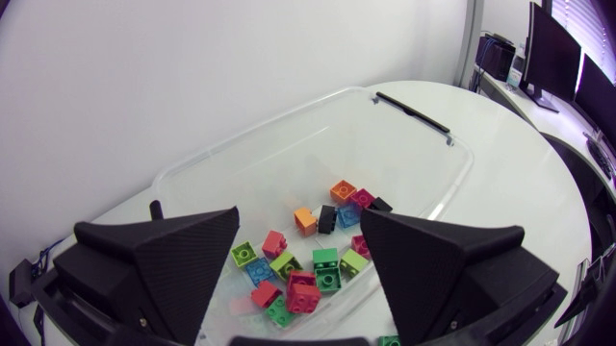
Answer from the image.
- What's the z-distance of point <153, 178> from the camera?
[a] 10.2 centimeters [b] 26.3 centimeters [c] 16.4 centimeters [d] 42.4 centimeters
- [d]
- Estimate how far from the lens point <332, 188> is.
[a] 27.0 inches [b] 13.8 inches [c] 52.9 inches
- [b]
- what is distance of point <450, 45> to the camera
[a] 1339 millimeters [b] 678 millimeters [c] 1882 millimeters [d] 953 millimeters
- [d]
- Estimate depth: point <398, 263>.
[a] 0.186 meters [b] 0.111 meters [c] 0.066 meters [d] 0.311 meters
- [c]
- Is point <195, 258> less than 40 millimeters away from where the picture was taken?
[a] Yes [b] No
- [b]
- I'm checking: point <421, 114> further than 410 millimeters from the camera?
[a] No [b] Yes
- [a]
